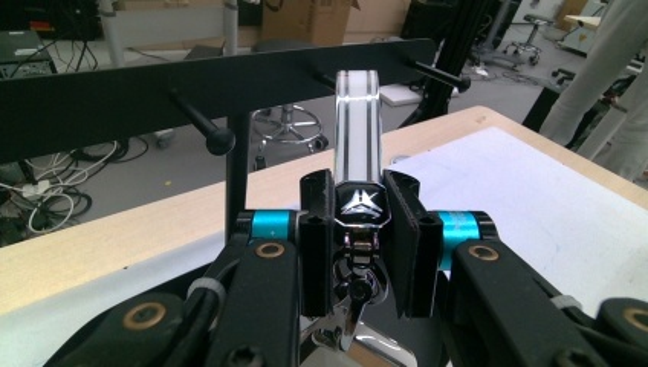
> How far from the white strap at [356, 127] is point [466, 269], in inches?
Looks like 3.0 inches.
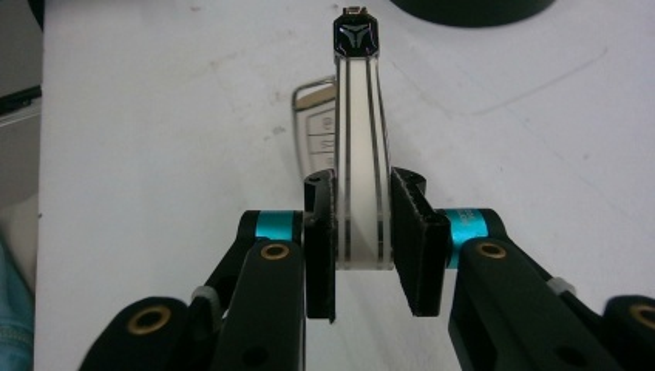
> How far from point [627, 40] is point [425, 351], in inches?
Looks like 10.2 inches.
